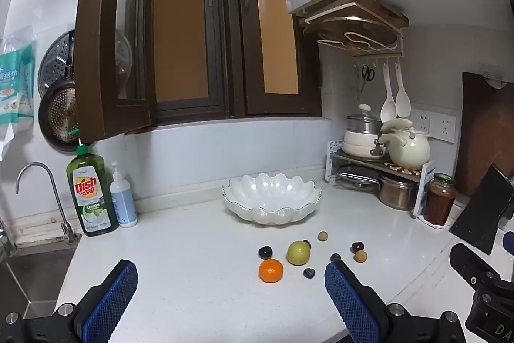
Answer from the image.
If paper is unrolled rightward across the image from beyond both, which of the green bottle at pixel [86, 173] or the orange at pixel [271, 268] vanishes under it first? the green bottle
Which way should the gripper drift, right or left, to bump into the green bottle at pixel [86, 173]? left
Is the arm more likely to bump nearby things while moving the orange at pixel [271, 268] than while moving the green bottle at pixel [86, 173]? no
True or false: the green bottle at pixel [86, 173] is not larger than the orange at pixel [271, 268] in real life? false
